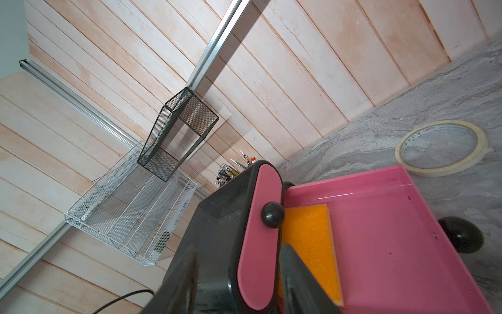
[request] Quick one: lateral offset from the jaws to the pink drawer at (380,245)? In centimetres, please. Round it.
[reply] 17 to the right
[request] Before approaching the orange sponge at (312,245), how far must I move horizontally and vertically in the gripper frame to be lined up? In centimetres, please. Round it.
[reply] 10 to the right / 12 down
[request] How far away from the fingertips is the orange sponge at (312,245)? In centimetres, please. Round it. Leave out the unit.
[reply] 18
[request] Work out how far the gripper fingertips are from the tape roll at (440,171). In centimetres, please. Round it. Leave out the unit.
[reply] 31
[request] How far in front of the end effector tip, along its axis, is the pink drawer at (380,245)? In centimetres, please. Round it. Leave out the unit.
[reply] 8
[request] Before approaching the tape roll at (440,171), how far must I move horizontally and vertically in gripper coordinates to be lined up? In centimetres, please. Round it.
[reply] 27 to the right / 4 down
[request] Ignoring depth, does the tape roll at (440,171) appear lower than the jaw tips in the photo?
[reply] no
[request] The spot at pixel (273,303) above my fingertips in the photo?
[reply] no
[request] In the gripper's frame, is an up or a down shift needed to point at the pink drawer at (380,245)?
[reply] down
